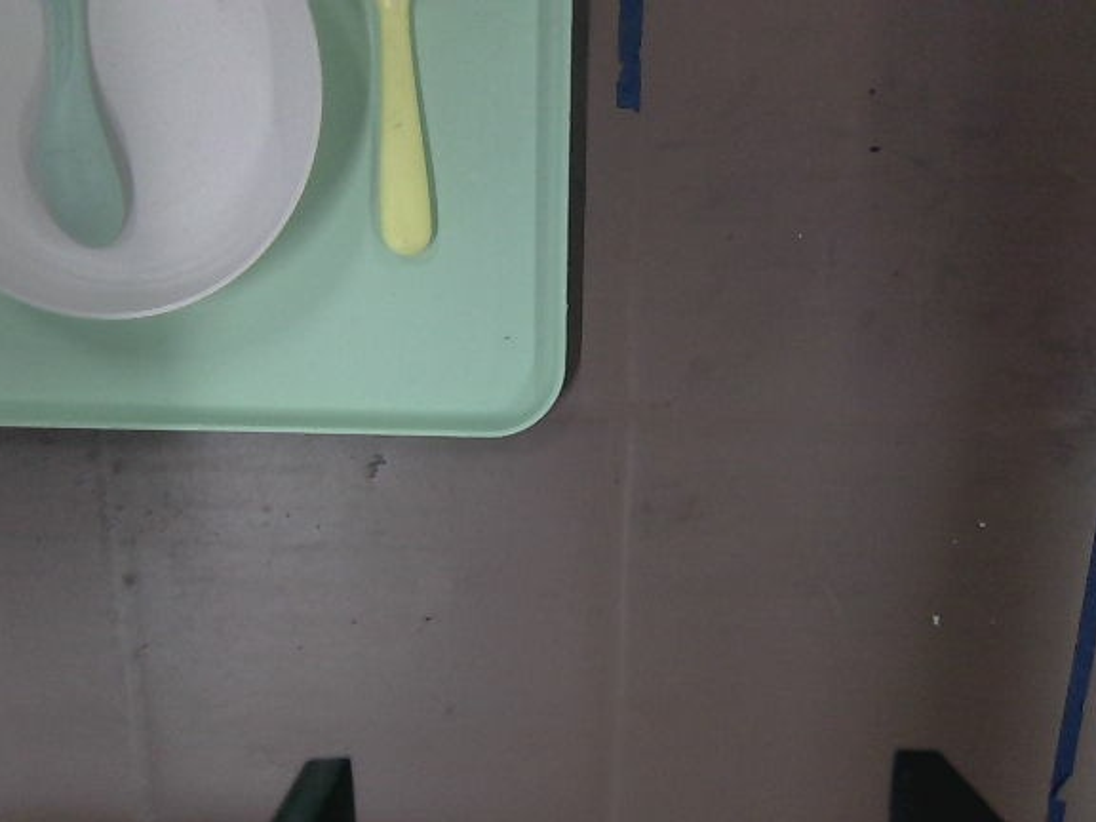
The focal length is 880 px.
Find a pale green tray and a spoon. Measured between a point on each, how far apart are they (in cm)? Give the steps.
Pale green tray: pixel (339, 333), depth ≈ 40.4 cm
Spoon: pixel (73, 147), depth ≈ 38.4 cm
Gap across the image ≈ 13.7 cm
Depth gap = 40.4 − 38.4 = 2.0 cm
Straight-line distance = √(gap across the image² + depth gap²) = √(13.7² + 2.0²) = 13.8 cm
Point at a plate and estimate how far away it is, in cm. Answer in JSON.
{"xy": [212, 86], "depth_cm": 37.8}
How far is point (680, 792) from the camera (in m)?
0.459
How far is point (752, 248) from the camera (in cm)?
39.3
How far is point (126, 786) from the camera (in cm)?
46.1
